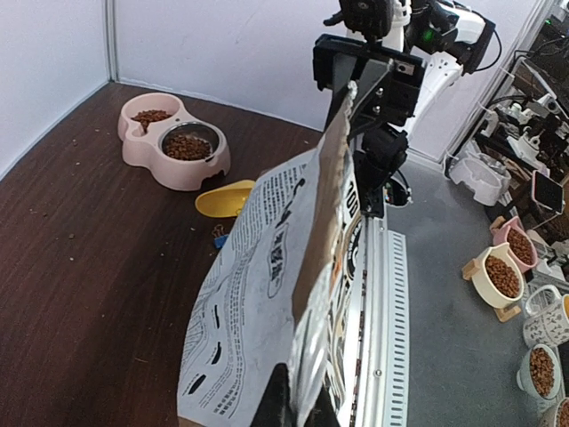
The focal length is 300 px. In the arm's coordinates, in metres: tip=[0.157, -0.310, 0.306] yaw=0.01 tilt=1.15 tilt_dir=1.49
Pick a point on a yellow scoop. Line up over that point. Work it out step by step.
Yellow scoop: at (224, 202)
Going straight down, the gripper lands at: (295, 378)
Error right in the image: about -0.065 m
Error up in the image: about 0.312 m
Image right, in the arm's axes = (cos(yaw), sin(yaw)) = (cos(0.01), sin(0.01)) = (1.000, 0.010)
Image up, in the arm's axes = (-sin(yaw), cos(yaw)) = (-0.010, 1.000)
Move = error right * image right + error up * image up = -0.065 * (1.000, 0.010) + 0.312 * (-0.010, 1.000) = (-0.068, 0.311) m
Target = tip + move = (0.157, -0.310) + (-0.068, 0.311) = (0.089, 0.001) m
Distance to move = sqrt((-0.068)^2 + 0.311^2) = 0.318 m
Already lined up (within 0.02 m)? 0.318 >= 0.02, so no
